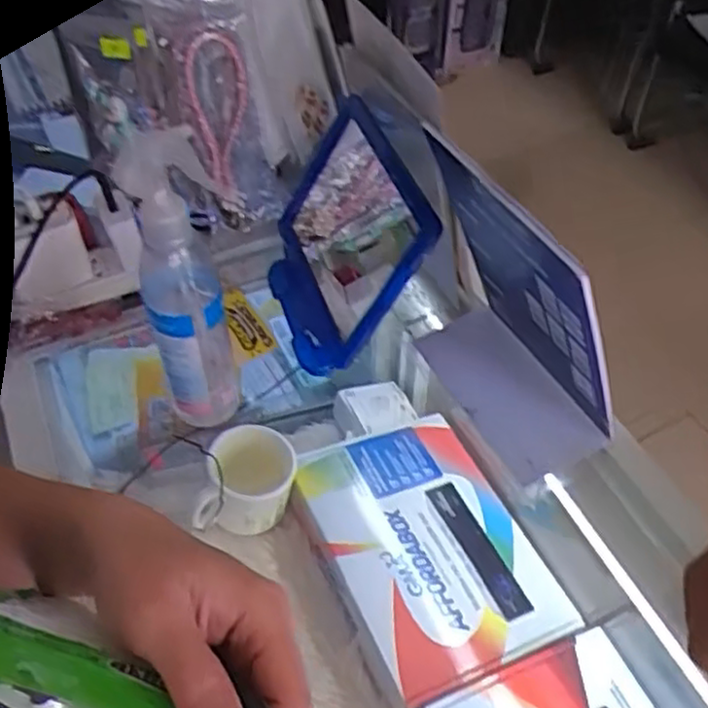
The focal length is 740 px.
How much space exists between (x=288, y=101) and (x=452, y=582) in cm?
44.3

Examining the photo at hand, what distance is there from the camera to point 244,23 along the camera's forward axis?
567mm

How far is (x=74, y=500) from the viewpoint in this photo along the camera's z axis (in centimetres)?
37.7

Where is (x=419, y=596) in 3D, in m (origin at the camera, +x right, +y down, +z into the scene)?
(0.058, 0.215, 0.657)

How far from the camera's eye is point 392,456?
2.501 ft

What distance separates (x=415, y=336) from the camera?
604 mm

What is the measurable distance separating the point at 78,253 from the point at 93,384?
0.259 metres

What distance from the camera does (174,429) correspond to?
2.556ft

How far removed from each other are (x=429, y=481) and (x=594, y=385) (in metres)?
0.306

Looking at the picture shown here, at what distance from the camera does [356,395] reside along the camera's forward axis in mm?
839

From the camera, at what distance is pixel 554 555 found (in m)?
0.693

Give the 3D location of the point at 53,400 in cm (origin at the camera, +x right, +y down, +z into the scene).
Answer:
(-32.3, 5.0, 79.7)

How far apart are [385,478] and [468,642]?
0.586ft

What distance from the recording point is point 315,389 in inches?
34.40

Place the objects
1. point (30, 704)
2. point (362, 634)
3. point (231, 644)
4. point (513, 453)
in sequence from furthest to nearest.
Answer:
point (362, 634) → point (513, 453) → point (231, 644) → point (30, 704)

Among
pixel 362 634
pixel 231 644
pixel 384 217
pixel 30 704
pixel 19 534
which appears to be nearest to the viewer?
pixel 30 704

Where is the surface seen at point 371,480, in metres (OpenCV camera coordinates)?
(0.017, 0.129, 0.752)

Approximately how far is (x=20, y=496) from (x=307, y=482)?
36.4 cm

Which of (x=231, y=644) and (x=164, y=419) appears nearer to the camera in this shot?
(x=231, y=644)

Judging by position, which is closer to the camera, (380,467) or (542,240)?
(542,240)

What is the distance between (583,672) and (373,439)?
0.291m

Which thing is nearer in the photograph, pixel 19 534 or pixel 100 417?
pixel 19 534

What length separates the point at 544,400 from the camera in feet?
1.771
